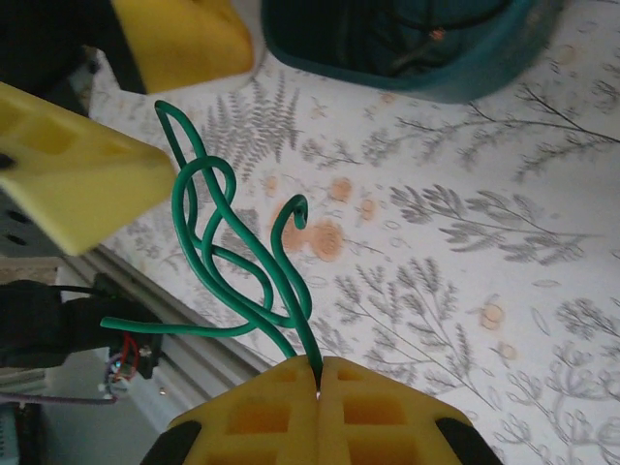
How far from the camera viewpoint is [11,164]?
3.48 inches

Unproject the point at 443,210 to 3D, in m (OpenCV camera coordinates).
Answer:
(0.075, -0.012, 0.218)

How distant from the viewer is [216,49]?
151 millimetres

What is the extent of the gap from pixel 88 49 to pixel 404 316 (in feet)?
0.708

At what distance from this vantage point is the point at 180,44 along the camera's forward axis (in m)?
0.154

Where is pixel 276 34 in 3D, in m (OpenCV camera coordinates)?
(-0.022, -0.120, 0.227)

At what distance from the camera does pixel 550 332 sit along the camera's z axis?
0.593 feet

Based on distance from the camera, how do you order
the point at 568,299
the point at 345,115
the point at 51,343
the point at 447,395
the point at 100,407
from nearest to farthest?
the point at 568,299 → the point at 447,395 → the point at 345,115 → the point at 51,343 → the point at 100,407

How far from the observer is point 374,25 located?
0.250m

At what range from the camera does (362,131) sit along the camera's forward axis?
10.13 inches

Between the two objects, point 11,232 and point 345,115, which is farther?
point 345,115

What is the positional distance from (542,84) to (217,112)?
0.282m

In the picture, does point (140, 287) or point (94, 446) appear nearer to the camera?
point (140, 287)

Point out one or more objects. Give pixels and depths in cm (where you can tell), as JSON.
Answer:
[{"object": "green cable", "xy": [283, 313]}, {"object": "teal tray", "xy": [417, 82], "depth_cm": 16.0}]

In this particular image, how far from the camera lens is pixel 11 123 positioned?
9.4 cm

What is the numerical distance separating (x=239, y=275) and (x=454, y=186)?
203 mm

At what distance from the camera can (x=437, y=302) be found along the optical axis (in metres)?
0.218

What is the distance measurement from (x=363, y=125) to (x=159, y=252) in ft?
0.977
